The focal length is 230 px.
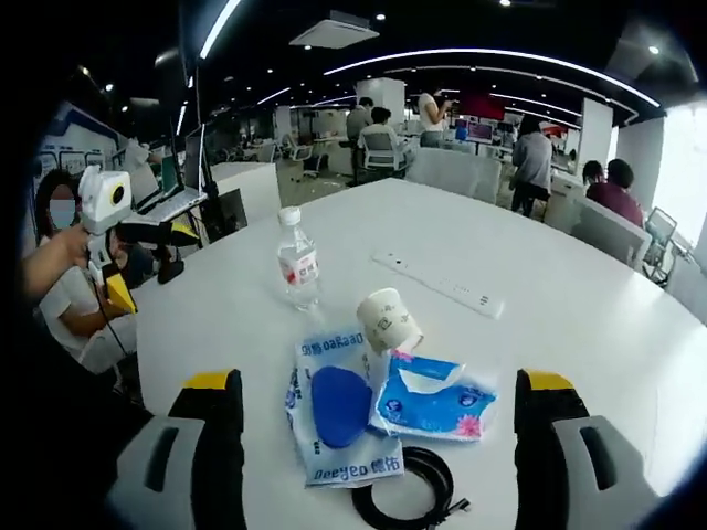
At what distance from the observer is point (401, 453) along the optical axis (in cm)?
19.6

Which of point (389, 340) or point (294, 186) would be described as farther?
point (294, 186)

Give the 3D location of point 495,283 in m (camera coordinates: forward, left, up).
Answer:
(0.475, -0.283, -0.035)

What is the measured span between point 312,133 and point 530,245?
19.878ft

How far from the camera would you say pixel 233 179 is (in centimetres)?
166.6

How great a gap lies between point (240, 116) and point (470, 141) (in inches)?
221.33

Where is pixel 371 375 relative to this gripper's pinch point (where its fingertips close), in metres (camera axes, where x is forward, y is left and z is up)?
(0.160, 0.009, -0.089)

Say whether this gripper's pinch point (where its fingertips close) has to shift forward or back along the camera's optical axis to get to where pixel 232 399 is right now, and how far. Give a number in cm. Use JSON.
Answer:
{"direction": "back", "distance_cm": 5.5}

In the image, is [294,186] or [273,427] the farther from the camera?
[294,186]

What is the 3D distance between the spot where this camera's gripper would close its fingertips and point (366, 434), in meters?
0.174

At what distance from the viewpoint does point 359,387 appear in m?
0.278

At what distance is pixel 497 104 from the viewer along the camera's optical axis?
7.877 ft

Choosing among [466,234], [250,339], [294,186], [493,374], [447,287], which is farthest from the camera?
[294,186]

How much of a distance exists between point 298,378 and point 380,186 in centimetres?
95.6

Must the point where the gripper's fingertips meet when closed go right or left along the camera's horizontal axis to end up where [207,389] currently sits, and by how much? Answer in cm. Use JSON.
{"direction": "left", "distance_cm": 8.1}

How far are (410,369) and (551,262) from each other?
1.954ft

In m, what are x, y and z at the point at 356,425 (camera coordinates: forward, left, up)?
(0.233, 0.017, -0.190)

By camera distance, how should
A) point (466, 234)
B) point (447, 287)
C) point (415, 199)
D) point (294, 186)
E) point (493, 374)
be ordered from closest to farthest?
point (493, 374), point (447, 287), point (466, 234), point (415, 199), point (294, 186)

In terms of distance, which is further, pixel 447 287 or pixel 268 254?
pixel 268 254

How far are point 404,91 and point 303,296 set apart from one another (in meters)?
6.158

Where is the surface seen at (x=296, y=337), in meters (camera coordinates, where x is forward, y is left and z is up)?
(0.370, 0.125, -0.118)

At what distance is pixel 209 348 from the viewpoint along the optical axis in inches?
13.16

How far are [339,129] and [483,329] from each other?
5.777 meters

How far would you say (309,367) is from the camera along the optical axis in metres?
0.309

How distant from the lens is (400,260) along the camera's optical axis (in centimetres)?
55.1

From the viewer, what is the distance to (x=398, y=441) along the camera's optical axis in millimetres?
209

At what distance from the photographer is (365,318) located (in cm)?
34.6
